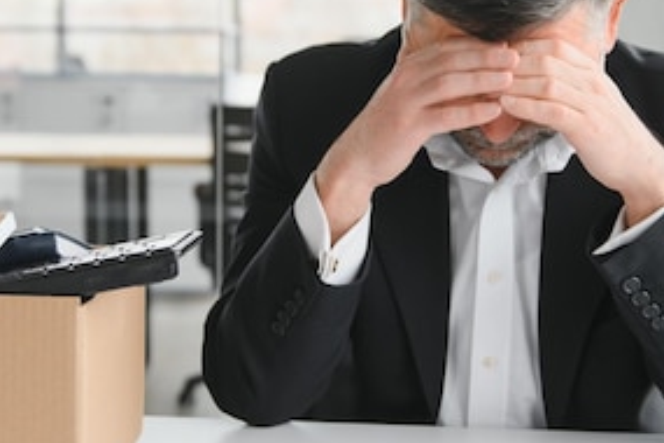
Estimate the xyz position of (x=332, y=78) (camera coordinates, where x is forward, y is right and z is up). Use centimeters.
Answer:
(174, 0, 18)

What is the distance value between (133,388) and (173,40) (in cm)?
302

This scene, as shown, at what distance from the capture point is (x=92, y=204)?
4375 mm

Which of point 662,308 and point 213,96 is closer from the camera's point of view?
point 662,308

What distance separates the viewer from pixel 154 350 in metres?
4.49

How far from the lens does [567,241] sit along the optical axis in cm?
161

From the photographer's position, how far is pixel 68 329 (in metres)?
1.11

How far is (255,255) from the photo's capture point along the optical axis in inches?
64.3

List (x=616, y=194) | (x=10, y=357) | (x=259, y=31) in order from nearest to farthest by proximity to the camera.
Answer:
(x=10, y=357)
(x=616, y=194)
(x=259, y=31)

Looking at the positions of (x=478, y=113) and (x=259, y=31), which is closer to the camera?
(x=478, y=113)

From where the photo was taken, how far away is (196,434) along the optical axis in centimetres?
146

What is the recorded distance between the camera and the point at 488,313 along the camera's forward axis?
1634 mm

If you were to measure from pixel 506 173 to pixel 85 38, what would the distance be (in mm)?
2884

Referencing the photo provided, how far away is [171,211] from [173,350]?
1.64ft

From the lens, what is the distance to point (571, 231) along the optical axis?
1.61m

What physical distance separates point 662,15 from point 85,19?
5.82ft

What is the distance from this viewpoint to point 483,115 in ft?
4.36

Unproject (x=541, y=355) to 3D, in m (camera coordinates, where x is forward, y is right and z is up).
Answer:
(1.60, 0.24, -0.16)

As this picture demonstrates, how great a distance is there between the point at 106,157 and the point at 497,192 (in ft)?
9.23

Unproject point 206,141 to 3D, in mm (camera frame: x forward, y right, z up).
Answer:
(4332, -403, 258)

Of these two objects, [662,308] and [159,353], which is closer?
[662,308]

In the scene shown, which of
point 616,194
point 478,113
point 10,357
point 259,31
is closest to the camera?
point 10,357

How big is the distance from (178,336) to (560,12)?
3.36 metres
